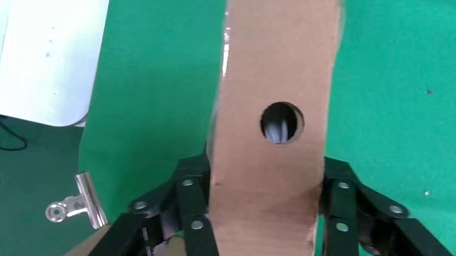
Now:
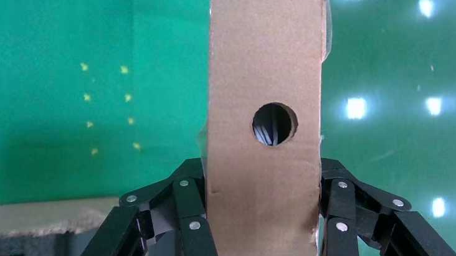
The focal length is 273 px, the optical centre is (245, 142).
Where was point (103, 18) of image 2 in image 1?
out of view
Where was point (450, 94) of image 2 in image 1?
out of view
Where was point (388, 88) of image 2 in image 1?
out of view
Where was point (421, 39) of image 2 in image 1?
out of view
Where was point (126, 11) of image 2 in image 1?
out of view
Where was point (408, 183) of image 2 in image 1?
out of view
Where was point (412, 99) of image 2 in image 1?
out of view
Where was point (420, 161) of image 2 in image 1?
out of view
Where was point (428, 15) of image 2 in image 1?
out of view
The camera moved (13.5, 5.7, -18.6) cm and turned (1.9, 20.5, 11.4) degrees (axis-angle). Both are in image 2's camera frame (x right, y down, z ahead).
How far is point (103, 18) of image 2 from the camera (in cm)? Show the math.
Match in image 1: out of view, so can't triangulate
Depth ≈ 51.2 cm
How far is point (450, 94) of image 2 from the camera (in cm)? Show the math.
Match in image 1: out of view, so can't triangulate
Depth ≈ 67.2 cm
